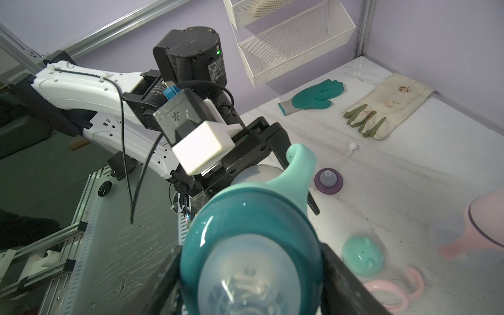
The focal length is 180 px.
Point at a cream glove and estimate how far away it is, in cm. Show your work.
Location: (382, 109)
Edge pixels: (359, 127), (419, 82)
Apparent size = √((419 − 359)² + (127 − 82)²) = 75 px
True size ≈ 23.5 cm
Distance = focal length × true size ÷ apparent size = 180 × 23.5 ÷ 75 = 56.4 cm
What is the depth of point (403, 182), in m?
0.416
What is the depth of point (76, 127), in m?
0.340
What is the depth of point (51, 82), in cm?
26.3
